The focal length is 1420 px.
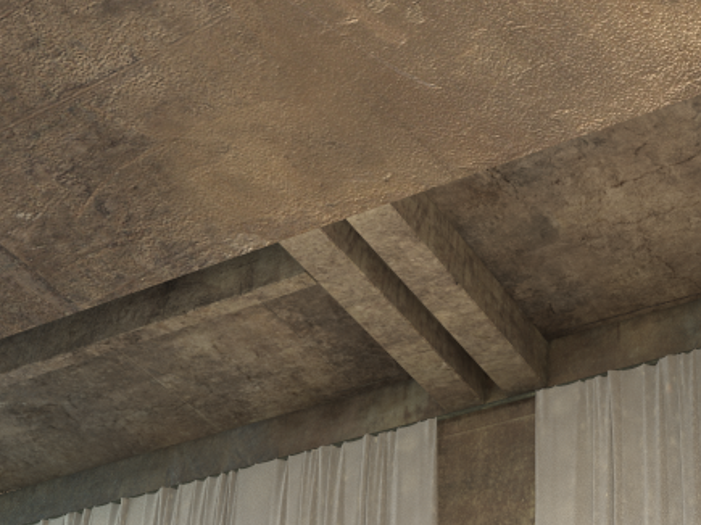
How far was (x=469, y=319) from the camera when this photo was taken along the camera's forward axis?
1298 centimetres

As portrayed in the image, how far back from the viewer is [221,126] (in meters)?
3.90

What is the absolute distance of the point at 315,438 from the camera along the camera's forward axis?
15083 mm

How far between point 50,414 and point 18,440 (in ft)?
2.56

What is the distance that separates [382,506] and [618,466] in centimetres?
250

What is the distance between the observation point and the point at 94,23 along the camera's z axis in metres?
3.65

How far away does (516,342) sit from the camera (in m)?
13.4

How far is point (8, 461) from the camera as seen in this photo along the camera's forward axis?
16795 millimetres

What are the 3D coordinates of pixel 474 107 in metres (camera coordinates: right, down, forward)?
(0.32, -0.39, 3.78)

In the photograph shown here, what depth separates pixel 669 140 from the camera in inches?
464

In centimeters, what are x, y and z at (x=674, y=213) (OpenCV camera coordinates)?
(281, -41, 1249)

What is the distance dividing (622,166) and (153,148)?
857 centimetres

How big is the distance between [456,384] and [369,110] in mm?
10198

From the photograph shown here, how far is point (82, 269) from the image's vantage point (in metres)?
4.44

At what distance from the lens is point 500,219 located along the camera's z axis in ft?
41.7

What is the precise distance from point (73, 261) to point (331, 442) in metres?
10.7

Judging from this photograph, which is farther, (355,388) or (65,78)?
(355,388)

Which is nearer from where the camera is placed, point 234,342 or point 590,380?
point 590,380

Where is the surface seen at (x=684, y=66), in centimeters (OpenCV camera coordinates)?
(82, -47, 362)

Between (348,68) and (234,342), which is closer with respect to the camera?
(348,68)

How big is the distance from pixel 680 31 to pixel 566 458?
9.79m

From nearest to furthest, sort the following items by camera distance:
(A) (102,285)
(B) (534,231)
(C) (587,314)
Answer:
1. (A) (102,285)
2. (B) (534,231)
3. (C) (587,314)

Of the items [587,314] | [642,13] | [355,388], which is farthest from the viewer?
[355,388]
